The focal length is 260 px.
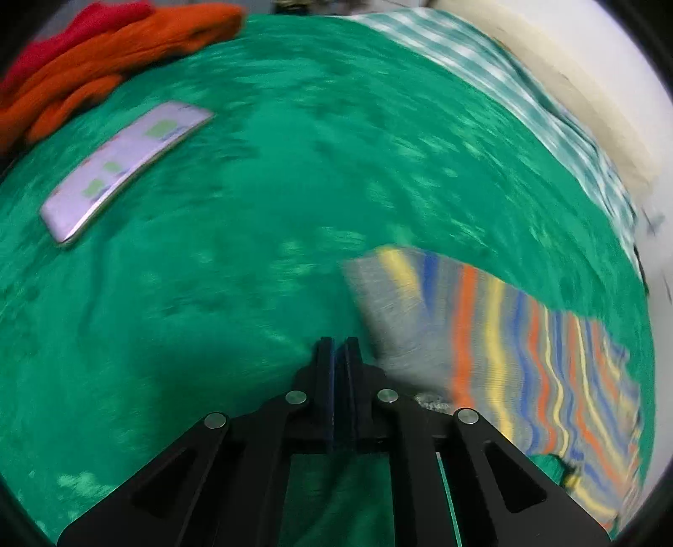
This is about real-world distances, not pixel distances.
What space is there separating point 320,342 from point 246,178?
98 millimetres

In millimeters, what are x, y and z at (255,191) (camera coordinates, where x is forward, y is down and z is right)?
(130, -48, -42)

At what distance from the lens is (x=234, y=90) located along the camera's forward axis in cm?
18.1

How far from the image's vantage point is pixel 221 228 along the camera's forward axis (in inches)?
4.57

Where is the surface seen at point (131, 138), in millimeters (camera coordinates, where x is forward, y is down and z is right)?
(131, -107, -152)

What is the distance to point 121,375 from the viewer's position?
0.07 metres

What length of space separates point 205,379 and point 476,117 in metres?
0.48

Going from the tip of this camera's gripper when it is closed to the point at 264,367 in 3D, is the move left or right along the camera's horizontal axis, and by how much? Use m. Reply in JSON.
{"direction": "left", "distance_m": 0.026}

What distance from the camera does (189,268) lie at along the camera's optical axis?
104 millimetres

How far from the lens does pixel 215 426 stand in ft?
0.19

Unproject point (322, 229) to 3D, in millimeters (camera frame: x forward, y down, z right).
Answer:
(128, -25, -5)

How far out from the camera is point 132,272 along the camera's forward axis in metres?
0.10

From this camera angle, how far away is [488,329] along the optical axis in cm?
12.3

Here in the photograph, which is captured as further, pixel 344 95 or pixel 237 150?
pixel 344 95

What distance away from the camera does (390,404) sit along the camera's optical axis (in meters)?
0.07

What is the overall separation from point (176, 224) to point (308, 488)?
13.4 centimetres

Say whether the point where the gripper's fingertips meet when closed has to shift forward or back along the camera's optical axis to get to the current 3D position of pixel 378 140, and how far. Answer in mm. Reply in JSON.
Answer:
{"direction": "forward", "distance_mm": 51}

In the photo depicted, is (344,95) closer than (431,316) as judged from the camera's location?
No

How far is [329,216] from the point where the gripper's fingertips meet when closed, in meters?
0.07

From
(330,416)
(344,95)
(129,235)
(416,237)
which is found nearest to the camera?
(330,416)

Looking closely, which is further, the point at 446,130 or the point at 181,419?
the point at 446,130

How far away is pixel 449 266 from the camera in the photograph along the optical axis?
0.435 feet

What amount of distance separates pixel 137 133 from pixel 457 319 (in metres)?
0.25

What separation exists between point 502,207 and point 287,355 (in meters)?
0.22

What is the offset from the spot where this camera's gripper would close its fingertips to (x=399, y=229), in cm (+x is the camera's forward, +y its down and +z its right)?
(1.1, -6.3, 3.8)

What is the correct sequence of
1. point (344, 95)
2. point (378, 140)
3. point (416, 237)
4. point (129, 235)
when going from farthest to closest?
point (344, 95)
point (378, 140)
point (416, 237)
point (129, 235)
